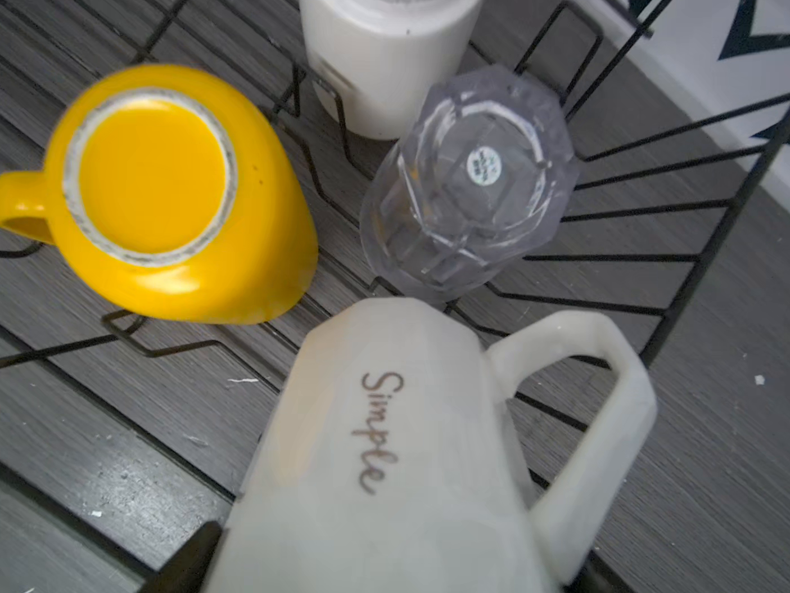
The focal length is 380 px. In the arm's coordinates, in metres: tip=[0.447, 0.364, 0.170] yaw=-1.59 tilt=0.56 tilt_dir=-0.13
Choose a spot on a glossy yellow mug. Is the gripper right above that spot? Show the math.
Glossy yellow mug: at (164, 196)
Going straight down, the gripper lands at: (371, 430)
Gap right in the image ≈ -0.066 m
Gap up in the image ≈ 0.085 m
Image right, in the arm's axes = (cos(yaw), sin(yaw)) = (cos(-1.59), sin(-1.59)) = (-0.019, -1.000)
Image up, in the arm's axes = (-sin(yaw), cos(yaw)) = (1.000, -0.019)
Move = gap right * image right + gap up * image up = -0.066 * (-0.019, -1.000) + 0.085 * (1.000, -0.019) = (0.086, 0.064) m
Goal = tip + move = (0.447, 0.364) + (0.086, 0.064) = (0.533, 0.428) m
Distance to move = sqrt(0.086^2 + 0.064^2) = 0.107 m
Lined up (within 0.02 m)? 0.107 >= 0.02, so no
